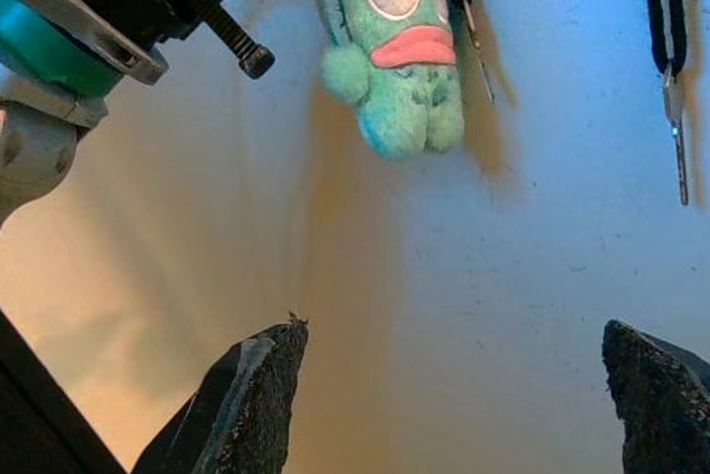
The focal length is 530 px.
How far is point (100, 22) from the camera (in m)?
0.178
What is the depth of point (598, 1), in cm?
19.0
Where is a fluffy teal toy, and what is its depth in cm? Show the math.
Pixel: (390, 59)
Edge pixels: (321, 67), (454, 53)
Size in pixels = sqrt((454 - 321)^2 + (67 - 53)^2) = 134 px
Actual size: about 5.6 cm
Distance = focal length * actual size / size in pixels = 530 * 5.6 / 134 = 22.1 cm
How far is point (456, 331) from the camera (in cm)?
32.0
